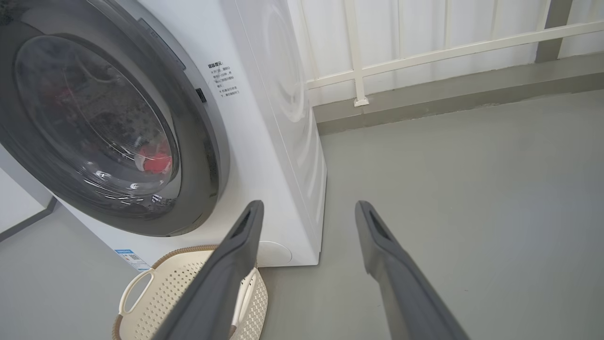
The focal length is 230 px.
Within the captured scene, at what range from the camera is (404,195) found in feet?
2.435

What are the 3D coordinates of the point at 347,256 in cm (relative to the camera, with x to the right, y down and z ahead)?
(12.3, 18.0, 62.5)

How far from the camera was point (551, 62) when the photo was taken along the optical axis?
1068 mm

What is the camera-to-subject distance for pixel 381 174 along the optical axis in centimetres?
86.1

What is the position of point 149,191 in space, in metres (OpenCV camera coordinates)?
(-0.323, 0.005, 0.488)

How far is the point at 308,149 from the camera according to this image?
2.105 ft

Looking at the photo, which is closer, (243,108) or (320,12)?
(243,108)

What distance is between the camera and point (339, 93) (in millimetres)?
1349

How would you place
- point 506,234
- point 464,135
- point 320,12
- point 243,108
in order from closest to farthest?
point 243,108
point 506,234
point 464,135
point 320,12

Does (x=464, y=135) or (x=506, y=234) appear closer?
(x=506, y=234)

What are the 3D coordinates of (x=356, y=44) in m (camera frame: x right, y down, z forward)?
(0.264, -0.703, 1.106)

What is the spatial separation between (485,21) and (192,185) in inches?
54.99

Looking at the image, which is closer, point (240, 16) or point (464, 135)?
point (240, 16)

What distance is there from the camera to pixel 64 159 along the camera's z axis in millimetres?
471

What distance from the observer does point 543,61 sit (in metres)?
1.101

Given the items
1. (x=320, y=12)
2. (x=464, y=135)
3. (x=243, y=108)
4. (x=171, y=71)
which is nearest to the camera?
(x=171, y=71)

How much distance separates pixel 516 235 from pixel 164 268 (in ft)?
2.867

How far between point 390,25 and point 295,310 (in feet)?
4.197

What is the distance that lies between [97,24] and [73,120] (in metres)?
0.334

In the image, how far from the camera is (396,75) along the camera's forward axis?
128.1cm

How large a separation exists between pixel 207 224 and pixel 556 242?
798mm

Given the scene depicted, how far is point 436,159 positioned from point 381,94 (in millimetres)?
648

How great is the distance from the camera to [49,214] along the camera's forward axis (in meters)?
1.469
